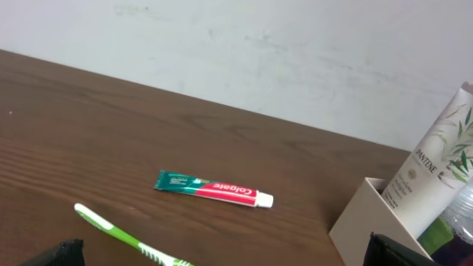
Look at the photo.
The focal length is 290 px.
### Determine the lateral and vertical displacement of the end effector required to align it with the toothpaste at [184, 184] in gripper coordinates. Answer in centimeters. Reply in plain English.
The in-plane displacement from the gripper axis to the toothpaste at [184, 184] amounts to 4.3 cm to the left and 12.7 cm down.

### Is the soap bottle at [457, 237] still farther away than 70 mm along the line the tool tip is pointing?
Yep

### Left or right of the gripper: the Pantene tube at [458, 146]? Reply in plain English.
The Pantene tube at [458, 146] lies to the gripper's right.

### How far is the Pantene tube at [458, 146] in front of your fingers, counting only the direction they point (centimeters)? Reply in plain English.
The fingertips would draw level with the Pantene tube at [458, 146] after a forward move of 14.5 cm.

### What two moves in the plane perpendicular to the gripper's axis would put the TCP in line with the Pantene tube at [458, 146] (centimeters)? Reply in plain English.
Aligning the claw with the Pantene tube at [458, 146] in the gripper's own frame takes 19.7 cm to the right and 3.1 cm down.

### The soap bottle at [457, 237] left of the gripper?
Nope

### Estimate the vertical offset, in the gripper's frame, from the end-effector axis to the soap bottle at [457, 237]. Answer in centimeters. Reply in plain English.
The up/down move of the end effector in its own frame that lines it up with the soap bottle at [457, 237] is 11.5 cm down.

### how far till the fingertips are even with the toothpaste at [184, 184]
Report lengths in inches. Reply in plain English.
Along the tool axis, the toothpaste at [184, 184] sits beyond the tool tip by 9.2 in.

